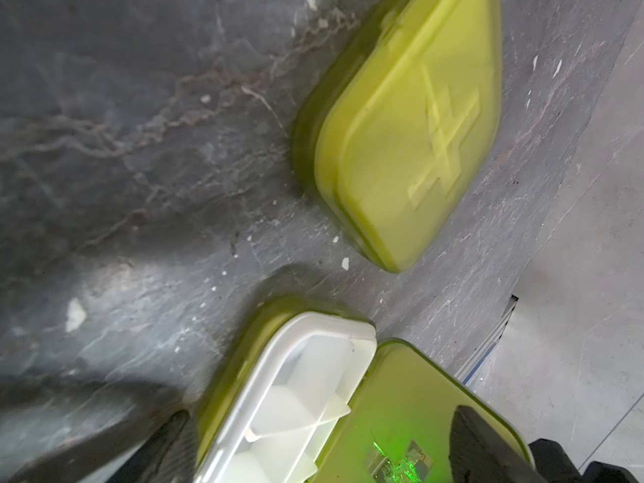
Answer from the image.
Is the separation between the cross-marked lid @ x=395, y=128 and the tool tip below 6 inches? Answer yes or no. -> Yes.
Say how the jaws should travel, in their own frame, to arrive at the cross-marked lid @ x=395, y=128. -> Right by 0.7 inches, up by 2.9 inches, forward by 0.8 inches.
